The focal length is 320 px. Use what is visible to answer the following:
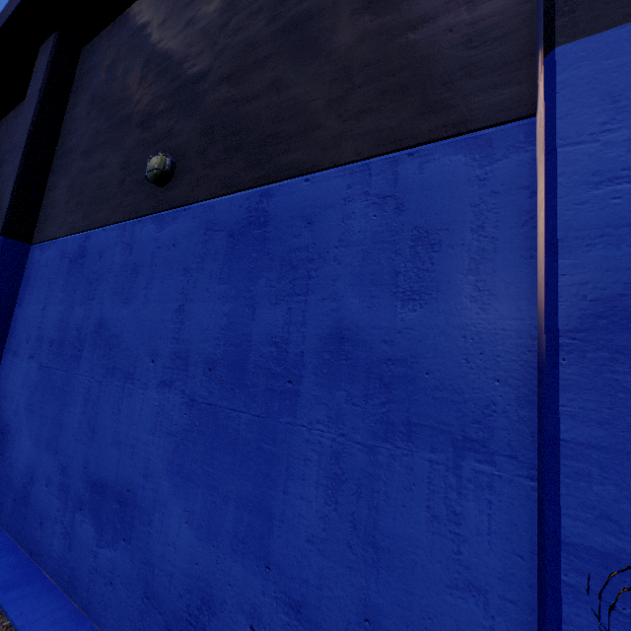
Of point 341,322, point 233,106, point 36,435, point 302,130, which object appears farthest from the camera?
point 36,435

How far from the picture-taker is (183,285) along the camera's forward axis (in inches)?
153

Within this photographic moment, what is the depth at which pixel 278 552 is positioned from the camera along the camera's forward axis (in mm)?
2588

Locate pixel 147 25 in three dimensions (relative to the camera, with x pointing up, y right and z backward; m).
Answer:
(5.45, -3.16, -5.92)

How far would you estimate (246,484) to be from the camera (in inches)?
113

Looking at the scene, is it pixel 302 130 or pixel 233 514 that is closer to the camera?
pixel 233 514

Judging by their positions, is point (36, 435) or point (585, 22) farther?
point (36, 435)

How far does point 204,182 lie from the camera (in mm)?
4066

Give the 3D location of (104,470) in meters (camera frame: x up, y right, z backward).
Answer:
(-1.97, -2.68, -4.00)

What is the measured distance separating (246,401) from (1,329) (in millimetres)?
6725

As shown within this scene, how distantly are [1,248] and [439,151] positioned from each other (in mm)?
8378

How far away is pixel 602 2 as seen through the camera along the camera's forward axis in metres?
1.70

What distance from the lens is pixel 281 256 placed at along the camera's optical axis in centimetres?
317

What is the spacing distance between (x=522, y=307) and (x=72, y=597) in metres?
5.82

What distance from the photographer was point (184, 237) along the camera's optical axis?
406cm

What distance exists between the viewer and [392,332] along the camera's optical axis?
245cm

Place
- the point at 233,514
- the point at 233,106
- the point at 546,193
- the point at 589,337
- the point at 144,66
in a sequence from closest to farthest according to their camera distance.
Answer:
the point at 589,337
the point at 546,193
the point at 233,514
the point at 233,106
the point at 144,66

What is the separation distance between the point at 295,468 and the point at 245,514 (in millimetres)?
680

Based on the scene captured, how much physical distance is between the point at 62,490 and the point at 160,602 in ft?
7.86

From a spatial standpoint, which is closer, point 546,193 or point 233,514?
point 546,193

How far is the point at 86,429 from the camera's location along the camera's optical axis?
4.38m

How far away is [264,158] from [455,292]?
8.57ft

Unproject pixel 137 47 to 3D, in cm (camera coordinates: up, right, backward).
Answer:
(505, -336, -596)
